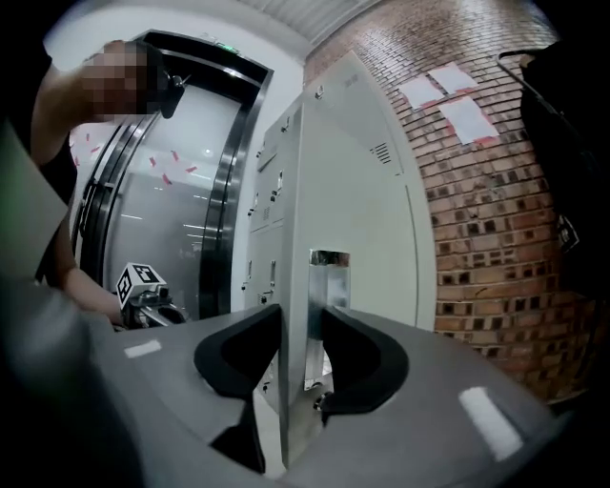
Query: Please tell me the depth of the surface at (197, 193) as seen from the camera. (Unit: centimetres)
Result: 87.7
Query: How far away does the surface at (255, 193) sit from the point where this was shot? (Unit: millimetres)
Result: 930
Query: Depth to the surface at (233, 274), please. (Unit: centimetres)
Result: 81.5
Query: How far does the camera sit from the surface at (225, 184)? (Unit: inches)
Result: 38.1
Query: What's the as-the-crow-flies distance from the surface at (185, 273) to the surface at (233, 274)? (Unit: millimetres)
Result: 349
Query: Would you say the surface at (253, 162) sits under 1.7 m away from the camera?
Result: yes
